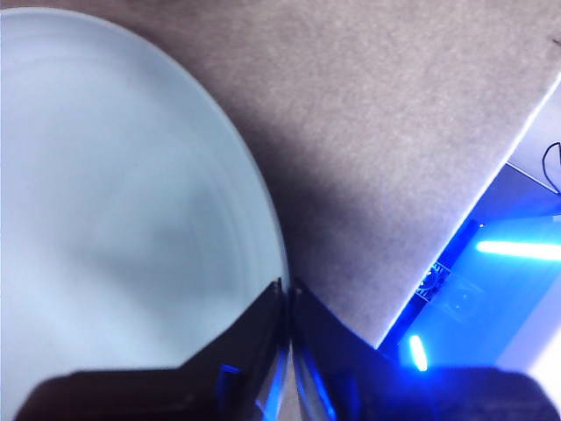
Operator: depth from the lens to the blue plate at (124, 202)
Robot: Around 17.1 cm.
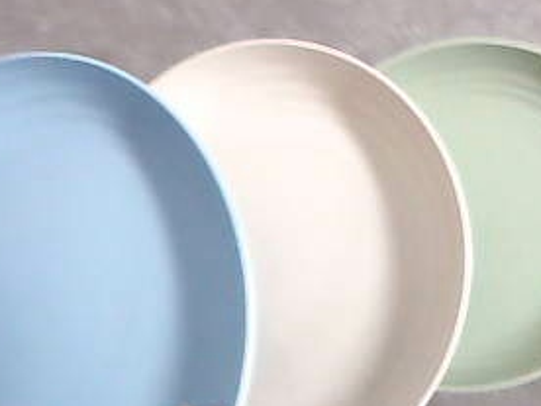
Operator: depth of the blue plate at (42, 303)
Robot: Around 34.2 cm.
